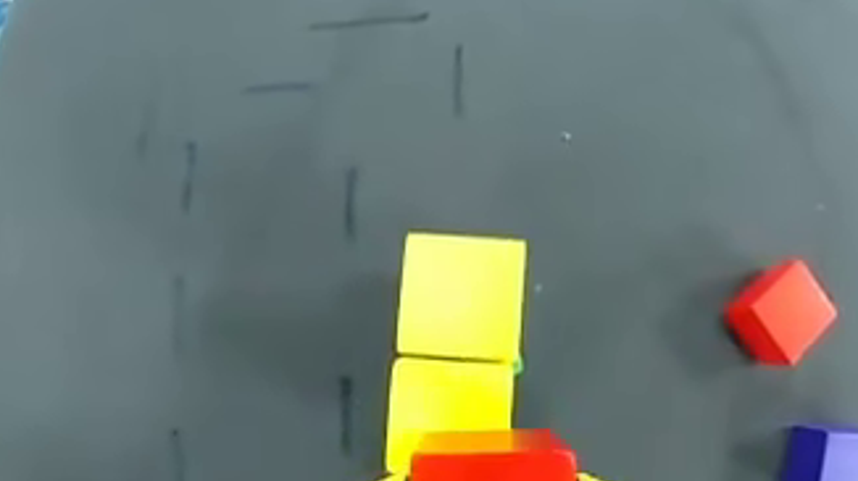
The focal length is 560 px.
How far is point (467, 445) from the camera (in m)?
0.109
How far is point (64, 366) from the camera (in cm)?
22.2
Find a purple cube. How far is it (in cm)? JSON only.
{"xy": [830, 458], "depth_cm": 18.3}
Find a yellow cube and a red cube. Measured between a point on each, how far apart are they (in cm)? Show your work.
Yellow cube: at (461, 285), depth ≈ 13.6 cm
Red cube: at (777, 314), depth ≈ 19.2 cm
Difference across the image ≈ 11.7 cm
Depth difference = 19.2 - 13.6 = 5.6 cm
Total distance = sqrt(difference across the image^2 + depth difference^2) = sqrt(11.7^2 + 5.6^2) = 13.0 cm
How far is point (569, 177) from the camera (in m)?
0.231
